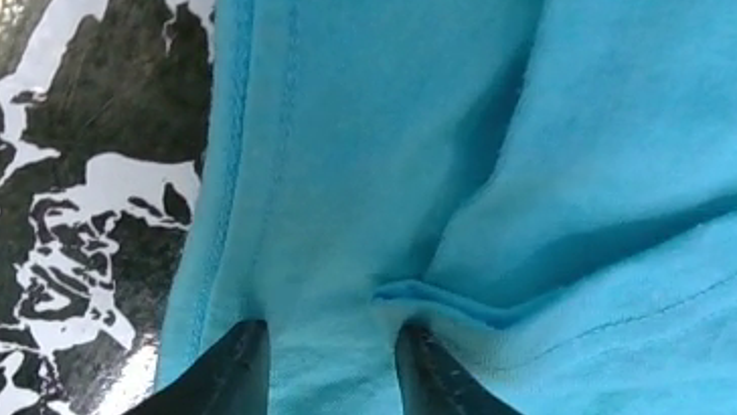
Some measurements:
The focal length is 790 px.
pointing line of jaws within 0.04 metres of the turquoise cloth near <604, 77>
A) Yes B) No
B
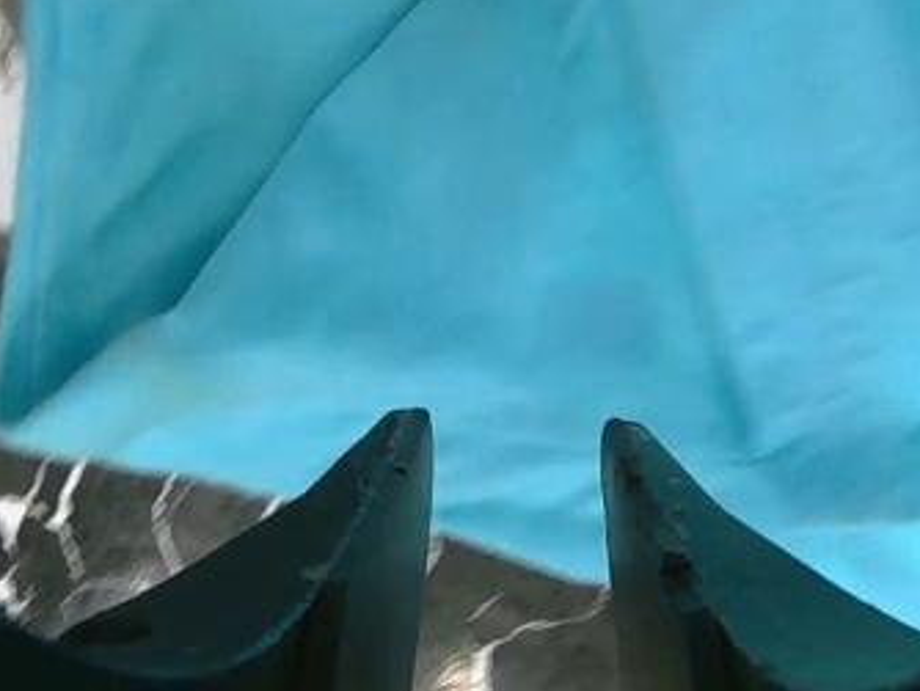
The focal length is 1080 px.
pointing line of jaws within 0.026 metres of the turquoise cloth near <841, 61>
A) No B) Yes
A
